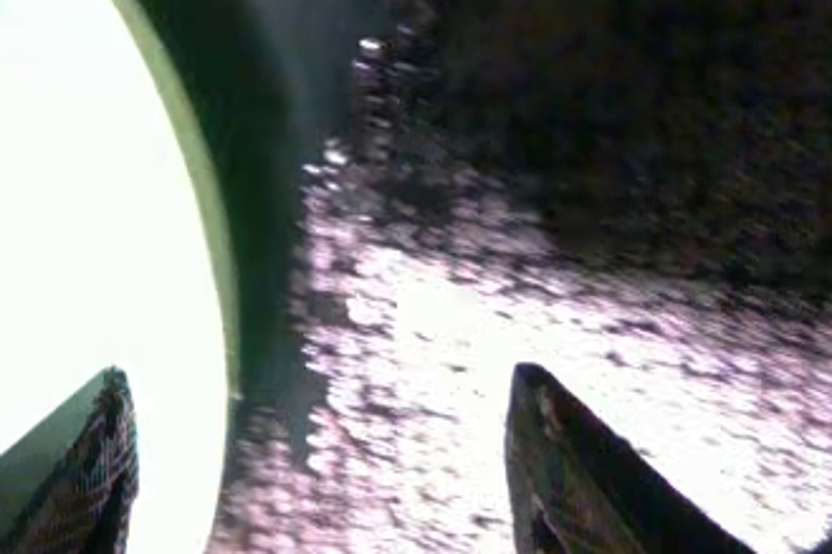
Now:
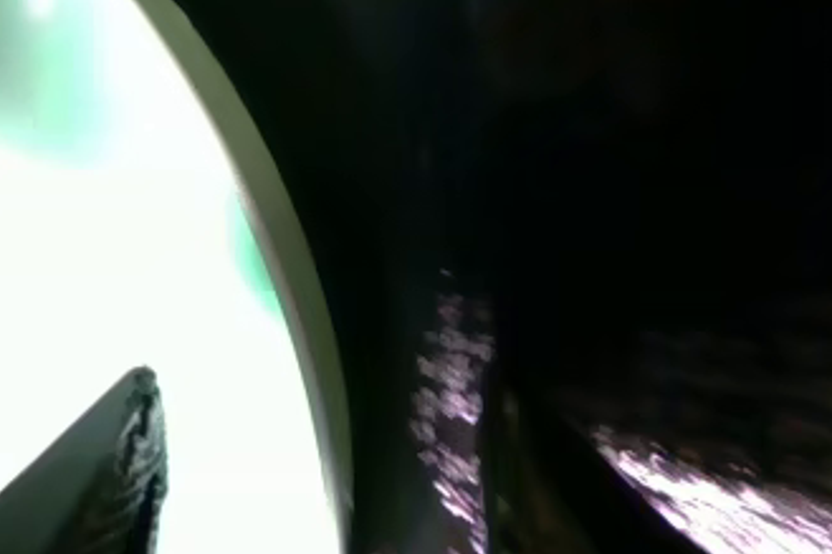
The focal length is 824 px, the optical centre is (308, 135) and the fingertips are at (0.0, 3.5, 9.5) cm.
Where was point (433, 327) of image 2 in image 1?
[301, 217]
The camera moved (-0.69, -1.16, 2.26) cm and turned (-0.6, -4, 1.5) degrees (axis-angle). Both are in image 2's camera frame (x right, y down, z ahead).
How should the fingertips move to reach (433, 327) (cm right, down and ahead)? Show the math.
In image 1: (301, 217)
Lens distortion: small
With the camera's turn undone = (301, 217) rotated by (0.6, 4, -1.5) degrees = (361, 208)
Shift in y = 208 - 327 = -119 px
Pixels from centre = 208 - 135 = 73 px
Depth = (focal length × move down - pixels from centre × move ahead) / shift = (824 × (-1.16) - 73 × 2.26) / (-119) = (-955.84 - 164.98) / (-119) = -1120.82 / (-119) = 9.4 cm
Right of the camera = (x - centre x) × depth / focal length = (433 - 308) × 9.4 / 824 = 1.4 cm
Down from the camera = (y - centre y) × depth / focal length = (327 - 135) × 9.4 / 824 = 2.2 cm
From the fingertips = (right, down, depth) - fingertips = (1.4, 2.2, 9.4) - (0.0, 3.5, 9.5) = (1.4, -1.3, -0.1) cm
Between the fingers? maybe
